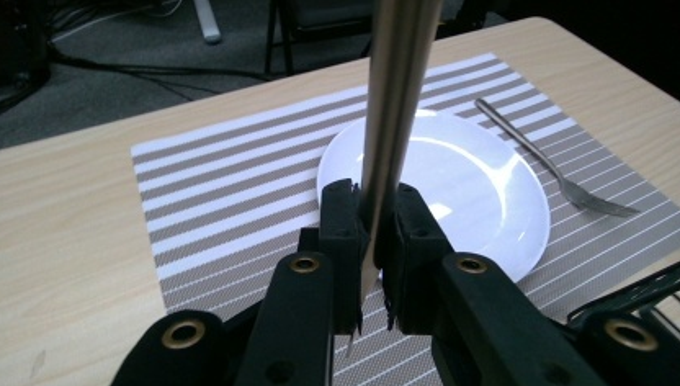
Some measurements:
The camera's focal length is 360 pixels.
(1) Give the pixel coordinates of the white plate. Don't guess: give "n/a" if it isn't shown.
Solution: (474, 185)
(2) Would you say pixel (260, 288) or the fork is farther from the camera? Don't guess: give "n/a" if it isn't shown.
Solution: The fork.
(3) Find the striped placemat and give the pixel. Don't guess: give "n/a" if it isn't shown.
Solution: (228, 200)
